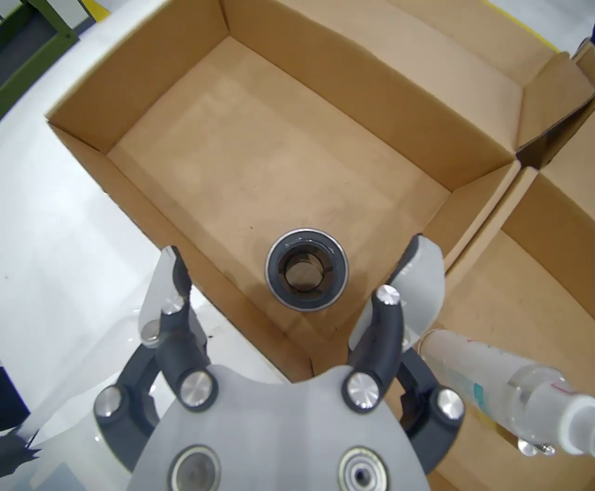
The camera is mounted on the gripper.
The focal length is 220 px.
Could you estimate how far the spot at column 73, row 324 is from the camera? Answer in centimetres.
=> about 21.3cm
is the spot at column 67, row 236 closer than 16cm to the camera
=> no
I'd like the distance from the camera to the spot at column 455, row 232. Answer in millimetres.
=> about 145mm
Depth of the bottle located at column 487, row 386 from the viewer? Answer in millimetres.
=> about 109mm
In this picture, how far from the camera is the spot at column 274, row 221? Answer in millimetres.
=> about 211mm
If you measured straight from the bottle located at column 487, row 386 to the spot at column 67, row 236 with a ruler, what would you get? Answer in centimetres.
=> about 37.8cm
